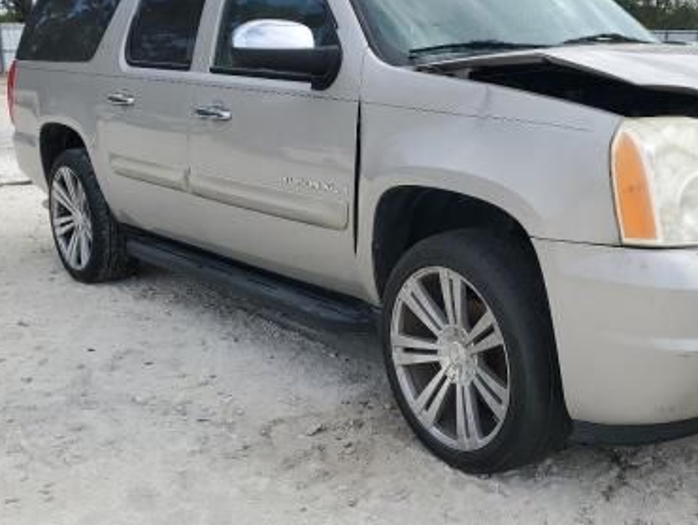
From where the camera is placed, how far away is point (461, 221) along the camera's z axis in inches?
132

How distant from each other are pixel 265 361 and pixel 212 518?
1386 millimetres

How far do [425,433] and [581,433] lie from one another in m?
0.66

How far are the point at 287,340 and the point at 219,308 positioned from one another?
710 mm

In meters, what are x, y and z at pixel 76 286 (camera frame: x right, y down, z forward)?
(-1.58, 0.13, 5.76)

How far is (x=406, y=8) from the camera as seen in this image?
364 cm

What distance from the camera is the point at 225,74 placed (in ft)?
13.6

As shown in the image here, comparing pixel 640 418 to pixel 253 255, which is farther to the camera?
pixel 253 255

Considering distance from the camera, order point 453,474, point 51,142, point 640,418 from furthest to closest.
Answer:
1. point 51,142
2. point 453,474
3. point 640,418

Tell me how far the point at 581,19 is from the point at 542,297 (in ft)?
5.69

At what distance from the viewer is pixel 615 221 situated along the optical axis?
2.53 m

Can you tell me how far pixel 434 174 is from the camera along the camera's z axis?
120 inches

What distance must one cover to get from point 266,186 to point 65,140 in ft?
8.40

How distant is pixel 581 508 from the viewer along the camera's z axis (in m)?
2.91

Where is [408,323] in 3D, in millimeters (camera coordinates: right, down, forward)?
(210, 214, 3344)

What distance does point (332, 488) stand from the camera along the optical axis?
3.15 metres

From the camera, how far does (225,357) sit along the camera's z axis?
14.5 ft

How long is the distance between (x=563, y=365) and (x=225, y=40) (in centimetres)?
228

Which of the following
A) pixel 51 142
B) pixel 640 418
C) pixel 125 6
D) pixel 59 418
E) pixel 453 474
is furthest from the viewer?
pixel 51 142

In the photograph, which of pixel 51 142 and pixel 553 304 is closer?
pixel 553 304

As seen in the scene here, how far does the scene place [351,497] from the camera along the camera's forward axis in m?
3.08

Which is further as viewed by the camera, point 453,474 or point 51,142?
point 51,142

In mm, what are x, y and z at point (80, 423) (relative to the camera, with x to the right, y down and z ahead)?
(-1010, 609, 3752)
